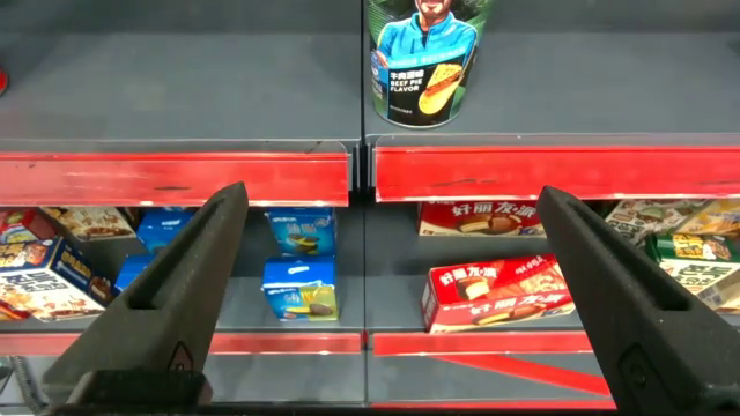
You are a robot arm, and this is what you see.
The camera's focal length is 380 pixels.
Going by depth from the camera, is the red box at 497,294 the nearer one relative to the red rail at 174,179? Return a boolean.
false

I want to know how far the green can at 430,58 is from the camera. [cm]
21.3cm

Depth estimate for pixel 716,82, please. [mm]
281mm

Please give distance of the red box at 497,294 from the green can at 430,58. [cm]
35.2cm

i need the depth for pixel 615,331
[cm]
8.6cm

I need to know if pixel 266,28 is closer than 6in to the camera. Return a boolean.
false

